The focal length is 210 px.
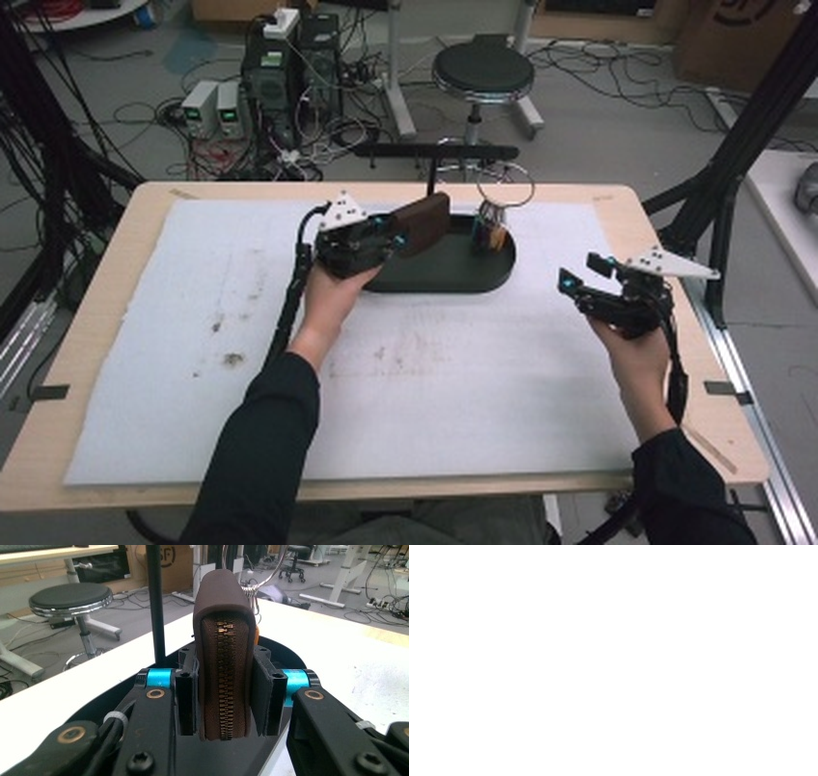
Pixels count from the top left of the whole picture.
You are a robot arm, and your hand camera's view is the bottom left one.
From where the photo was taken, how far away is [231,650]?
87 mm

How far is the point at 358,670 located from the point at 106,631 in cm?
161.6

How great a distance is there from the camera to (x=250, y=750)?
19.0 centimetres

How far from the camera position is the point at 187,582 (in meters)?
2.508

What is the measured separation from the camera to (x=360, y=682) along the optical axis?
10.85 inches

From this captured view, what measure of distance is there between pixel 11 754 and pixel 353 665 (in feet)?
1.355

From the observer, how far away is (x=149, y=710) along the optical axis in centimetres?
6.4

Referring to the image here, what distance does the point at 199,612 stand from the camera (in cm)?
8.3

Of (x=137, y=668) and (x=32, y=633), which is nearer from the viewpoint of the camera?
(x=137, y=668)

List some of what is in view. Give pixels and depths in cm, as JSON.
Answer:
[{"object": "pouch", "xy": [224, 641], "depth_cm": 8.6}]

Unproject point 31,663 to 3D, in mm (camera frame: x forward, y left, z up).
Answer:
(1211, 1011, -19)

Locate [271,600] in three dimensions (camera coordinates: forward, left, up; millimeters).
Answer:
(1723, -551, 498)

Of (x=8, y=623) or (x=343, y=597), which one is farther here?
(x=343, y=597)

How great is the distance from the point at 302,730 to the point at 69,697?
260 millimetres

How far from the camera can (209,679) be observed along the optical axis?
0.091 meters

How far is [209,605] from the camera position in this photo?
0.082 meters

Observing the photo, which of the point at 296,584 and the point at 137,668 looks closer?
the point at 137,668

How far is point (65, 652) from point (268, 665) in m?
1.652
